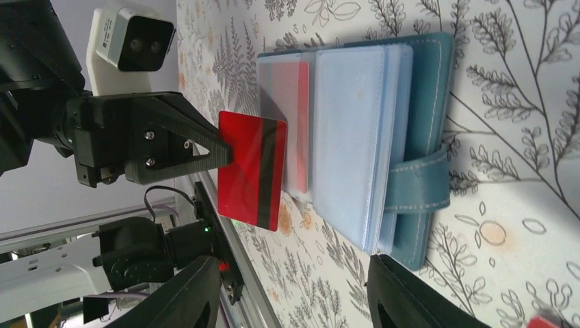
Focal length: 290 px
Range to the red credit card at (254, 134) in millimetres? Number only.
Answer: 205
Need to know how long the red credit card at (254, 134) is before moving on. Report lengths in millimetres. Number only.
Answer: 81
